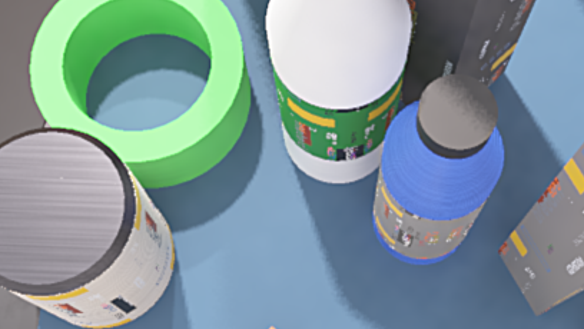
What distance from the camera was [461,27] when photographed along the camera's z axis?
15.76 inches

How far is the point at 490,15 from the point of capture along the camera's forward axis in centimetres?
40.5

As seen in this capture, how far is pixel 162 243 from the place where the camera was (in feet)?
1.548

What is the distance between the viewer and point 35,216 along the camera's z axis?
40.7cm

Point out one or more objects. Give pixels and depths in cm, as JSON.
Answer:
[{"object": "bottle", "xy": [338, 25], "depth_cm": 35.9}]

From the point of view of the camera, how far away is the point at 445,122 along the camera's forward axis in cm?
35.3

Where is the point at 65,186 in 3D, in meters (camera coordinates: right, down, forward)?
(-0.095, 0.009, 0.410)

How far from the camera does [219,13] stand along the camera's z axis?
0.500 m

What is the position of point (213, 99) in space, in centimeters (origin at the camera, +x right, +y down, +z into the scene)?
(-3.9, -3.3, 48.6)

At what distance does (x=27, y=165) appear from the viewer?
1.357 ft

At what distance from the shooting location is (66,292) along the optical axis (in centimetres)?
40.1
